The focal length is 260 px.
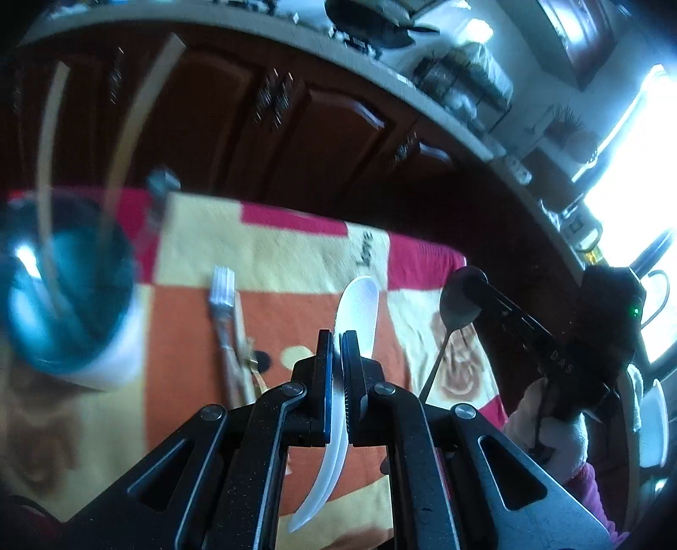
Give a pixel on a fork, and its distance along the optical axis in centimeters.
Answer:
[222,296], 28.2 centimeters

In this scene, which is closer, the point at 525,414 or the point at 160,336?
the point at 525,414

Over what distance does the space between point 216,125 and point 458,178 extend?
2.816 ft

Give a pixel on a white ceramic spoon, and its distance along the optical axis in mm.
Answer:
[359,304], 149 mm

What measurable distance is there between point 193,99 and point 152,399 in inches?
24.36

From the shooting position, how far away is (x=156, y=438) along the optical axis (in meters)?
0.163

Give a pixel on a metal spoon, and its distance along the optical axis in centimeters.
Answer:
[459, 302], 19.0 centimeters

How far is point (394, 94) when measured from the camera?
560mm

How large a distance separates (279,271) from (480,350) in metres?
0.429

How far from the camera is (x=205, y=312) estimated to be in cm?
26.5

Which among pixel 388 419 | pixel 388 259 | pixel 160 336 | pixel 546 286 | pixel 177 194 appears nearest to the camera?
pixel 388 419

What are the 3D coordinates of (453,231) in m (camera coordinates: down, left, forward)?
(-0.180, -0.465, 0.937)

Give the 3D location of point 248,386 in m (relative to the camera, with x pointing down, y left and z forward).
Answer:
(0.111, 0.088, 0.240)

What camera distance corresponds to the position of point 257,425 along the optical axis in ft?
0.206

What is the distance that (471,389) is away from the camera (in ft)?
1.294

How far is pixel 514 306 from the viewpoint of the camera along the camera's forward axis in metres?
0.162

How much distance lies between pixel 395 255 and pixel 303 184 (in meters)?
0.460

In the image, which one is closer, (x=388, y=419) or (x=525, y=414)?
(x=388, y=419)

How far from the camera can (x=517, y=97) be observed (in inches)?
37.76

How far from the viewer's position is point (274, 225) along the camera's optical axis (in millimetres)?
330
